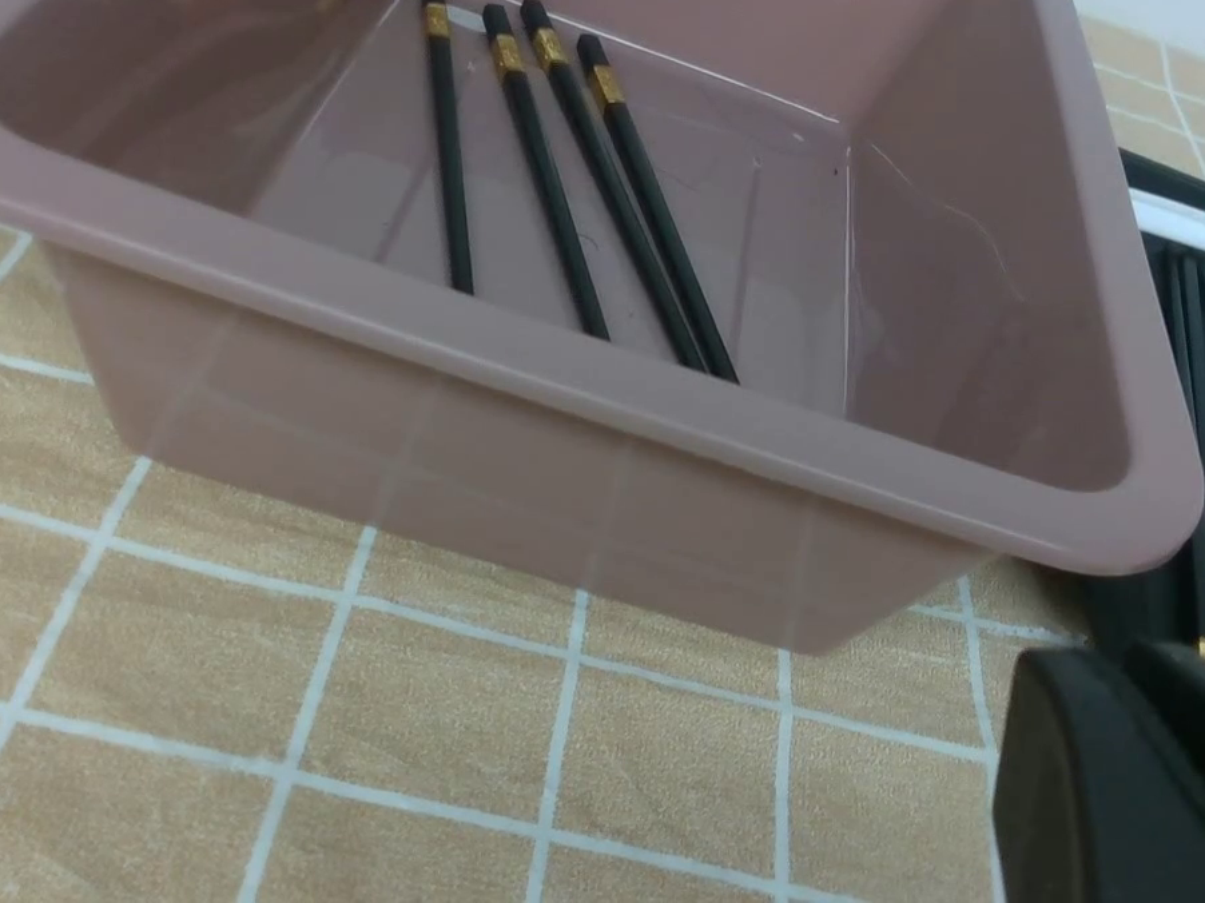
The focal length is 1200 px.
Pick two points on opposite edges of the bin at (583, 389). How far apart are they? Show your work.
Actual size ≈ 21.0 cm
Opposite edges: (66, 297), (1154, 297)
Size in pixels = 1154 - 66 = 1088 px
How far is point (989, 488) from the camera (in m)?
0.197
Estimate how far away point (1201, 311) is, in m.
0.430
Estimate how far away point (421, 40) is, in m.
0.400
